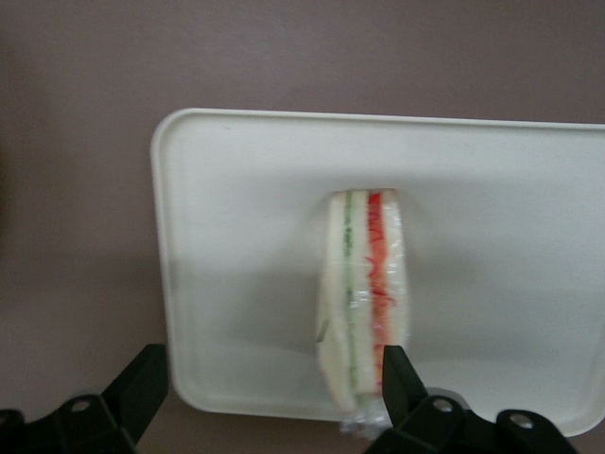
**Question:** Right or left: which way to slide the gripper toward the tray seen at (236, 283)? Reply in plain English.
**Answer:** From what I can see, left.

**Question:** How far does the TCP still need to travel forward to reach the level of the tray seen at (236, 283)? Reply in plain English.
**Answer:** Roughly 14.0 centimeters.

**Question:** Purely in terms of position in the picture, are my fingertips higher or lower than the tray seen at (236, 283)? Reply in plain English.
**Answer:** The fingertips are lower in the picture.

